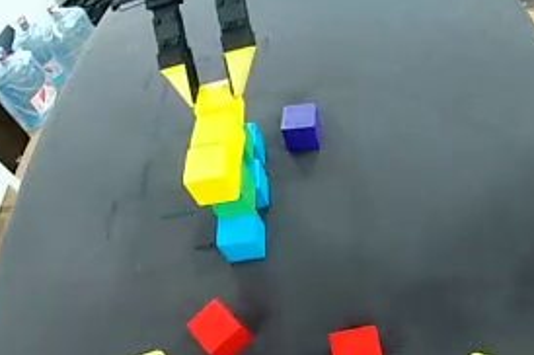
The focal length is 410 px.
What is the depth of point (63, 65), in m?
1.808
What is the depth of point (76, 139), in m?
0.461
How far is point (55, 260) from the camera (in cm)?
36.2
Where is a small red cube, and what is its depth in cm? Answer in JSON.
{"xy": [355, 348], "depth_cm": 24.5}
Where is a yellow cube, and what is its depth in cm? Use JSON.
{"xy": [211, 166], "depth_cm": 26.5}
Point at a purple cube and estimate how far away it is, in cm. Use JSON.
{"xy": [303, 131], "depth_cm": 35.3}
